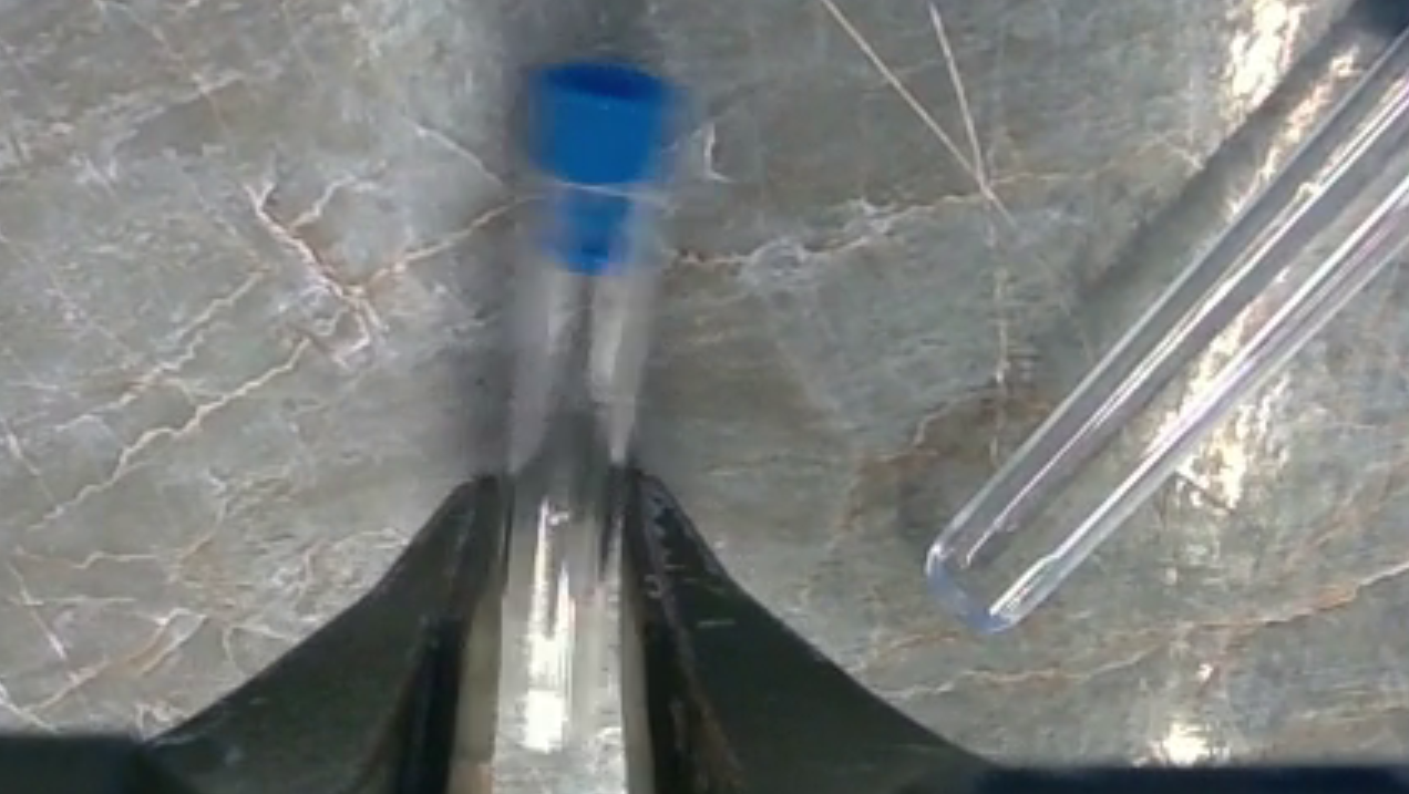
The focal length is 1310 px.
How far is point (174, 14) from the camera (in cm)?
13.4
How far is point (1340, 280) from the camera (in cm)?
12.8
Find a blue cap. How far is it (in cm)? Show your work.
Position in the image: (603, 117)
Endpoints: (603, 64), (603, 267)
Span in pixels = 267 − 64 = 203 px
True span ≈ 2.1 cm
Distance from the camera = focal length × true span / span in pixels = 1310 × 2.1 / 203 = 13.6 cm
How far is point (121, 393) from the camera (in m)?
0.155
